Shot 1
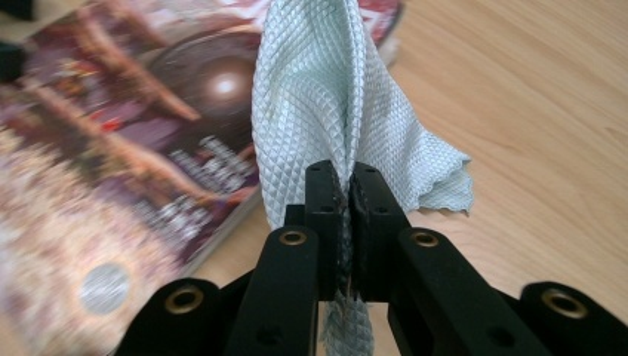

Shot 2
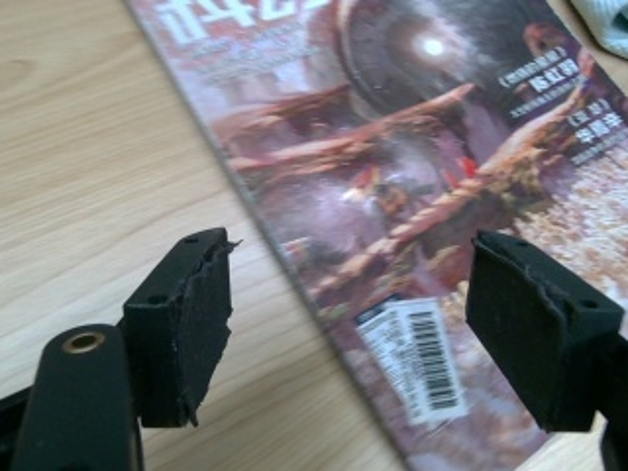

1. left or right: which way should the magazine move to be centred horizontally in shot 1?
Right
